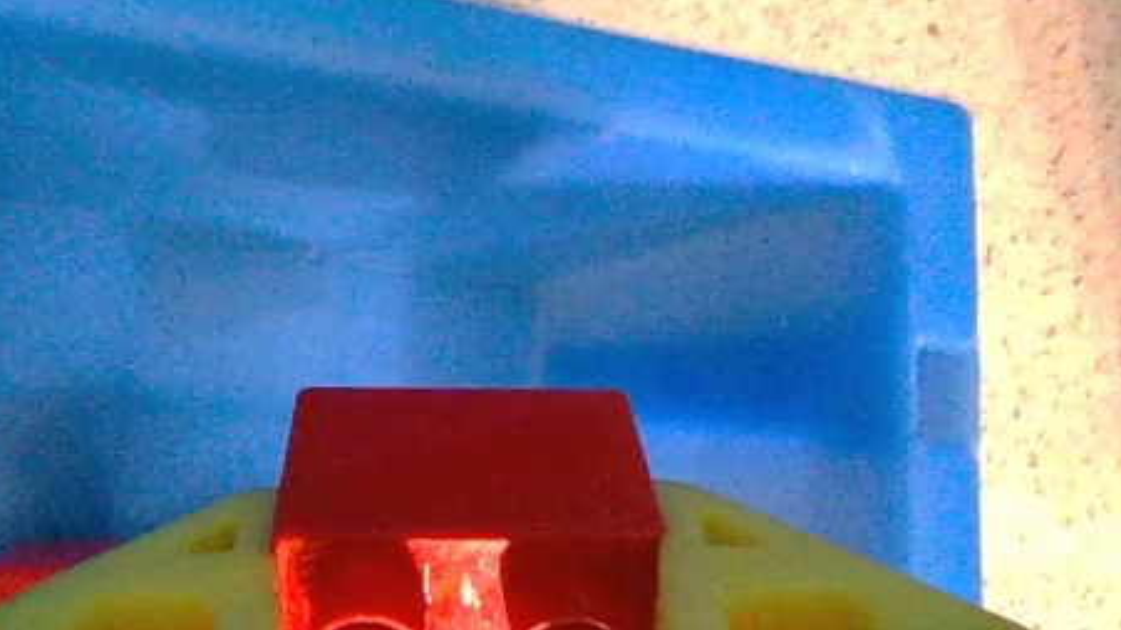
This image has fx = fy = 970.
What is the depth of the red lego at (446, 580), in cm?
7.5
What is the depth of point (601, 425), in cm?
8.7
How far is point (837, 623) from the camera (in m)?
0.07
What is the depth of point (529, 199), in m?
0.14
